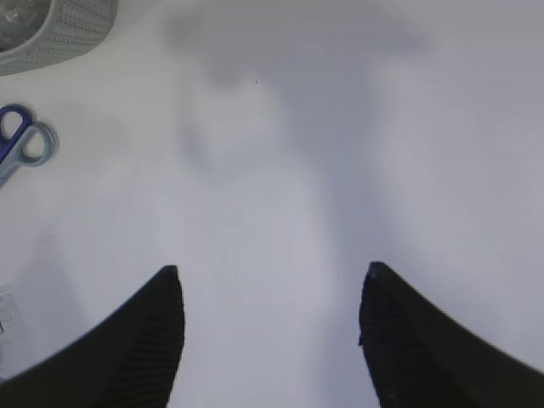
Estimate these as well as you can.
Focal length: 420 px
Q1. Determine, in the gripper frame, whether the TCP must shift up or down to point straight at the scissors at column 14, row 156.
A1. down

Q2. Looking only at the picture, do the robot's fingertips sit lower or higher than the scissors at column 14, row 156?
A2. lower

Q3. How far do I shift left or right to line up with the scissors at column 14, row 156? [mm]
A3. 196 mm to the left

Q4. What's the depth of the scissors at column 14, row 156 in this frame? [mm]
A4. 329 mm

